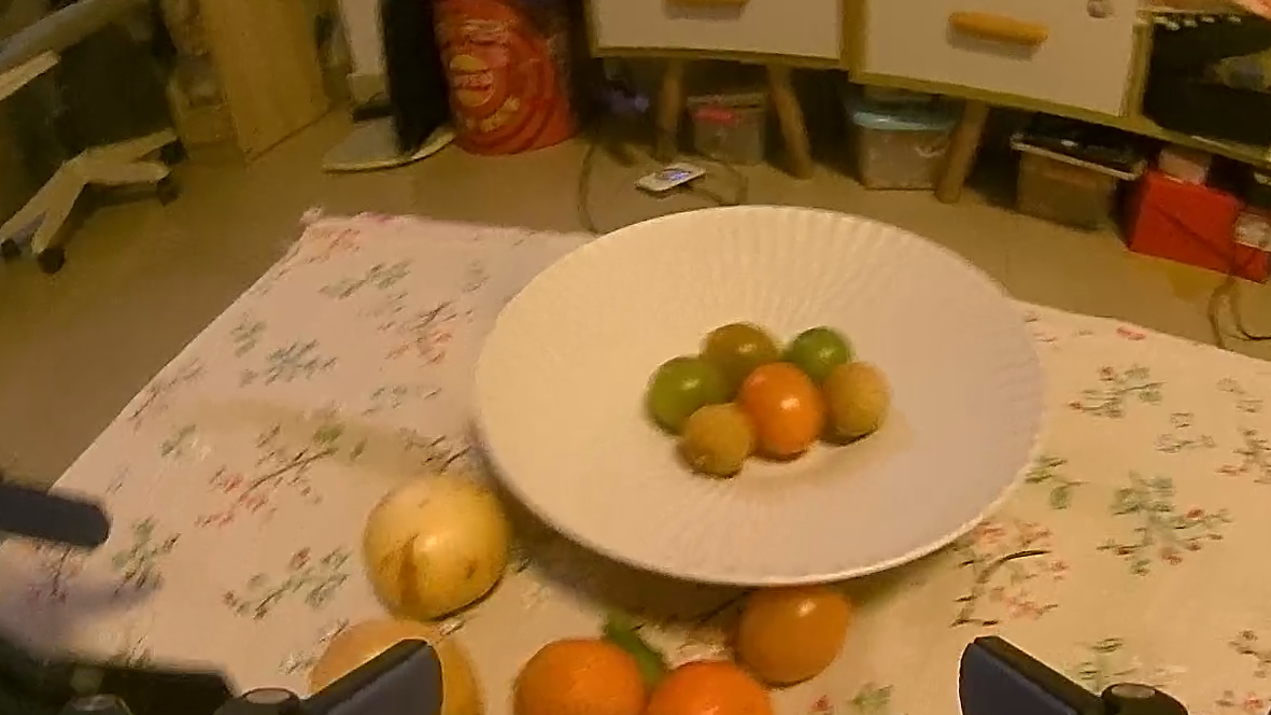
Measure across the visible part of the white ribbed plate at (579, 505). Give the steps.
Physical size ≈ 20.3 cm
Edges: (473, 415), (1041, 378)
Apparent size = √((1041 − 473)² + (415 − 378)²) = 569 px
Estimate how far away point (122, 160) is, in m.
1.389
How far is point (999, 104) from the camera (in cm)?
94.2
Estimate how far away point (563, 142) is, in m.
1.308
